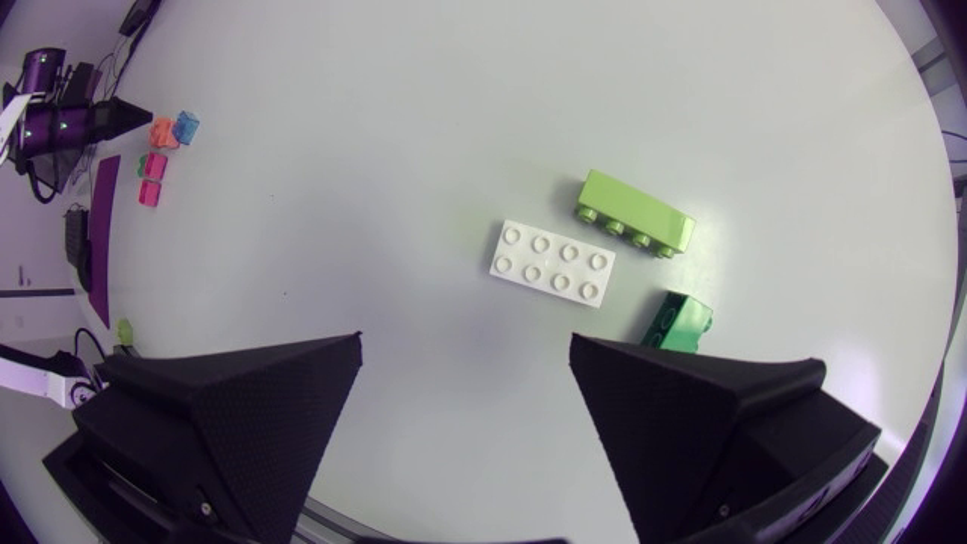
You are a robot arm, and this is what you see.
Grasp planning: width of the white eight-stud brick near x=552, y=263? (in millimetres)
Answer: 30 mm
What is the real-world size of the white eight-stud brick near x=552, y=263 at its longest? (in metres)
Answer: 0.063 m
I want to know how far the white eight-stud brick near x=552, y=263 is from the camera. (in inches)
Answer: 7.0 in
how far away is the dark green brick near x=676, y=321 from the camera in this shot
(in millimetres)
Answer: 150 mm
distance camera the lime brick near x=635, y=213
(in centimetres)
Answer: 15.7 cm
